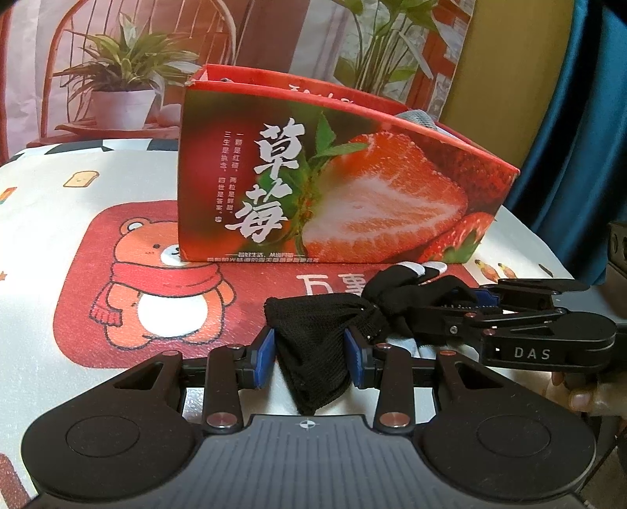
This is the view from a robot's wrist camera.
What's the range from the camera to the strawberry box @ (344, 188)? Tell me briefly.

Somewhere near 189mm.

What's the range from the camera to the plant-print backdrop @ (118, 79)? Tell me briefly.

Somewhere near 403mm.

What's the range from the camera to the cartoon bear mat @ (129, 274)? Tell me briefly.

Somewhere near 174mm.

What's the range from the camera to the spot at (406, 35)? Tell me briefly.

Somewhere near 481mm.

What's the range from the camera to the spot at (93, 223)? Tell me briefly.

Somewhere near 202mm.

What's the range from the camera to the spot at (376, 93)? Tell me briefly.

Somewhere near 574mm.

